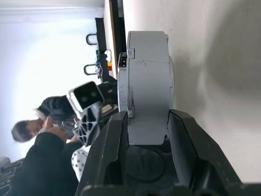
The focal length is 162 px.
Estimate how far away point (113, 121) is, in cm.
8.0
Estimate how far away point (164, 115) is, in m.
0.10
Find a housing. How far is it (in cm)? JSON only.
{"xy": [147, 88], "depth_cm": 9.4}
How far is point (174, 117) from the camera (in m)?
0.09
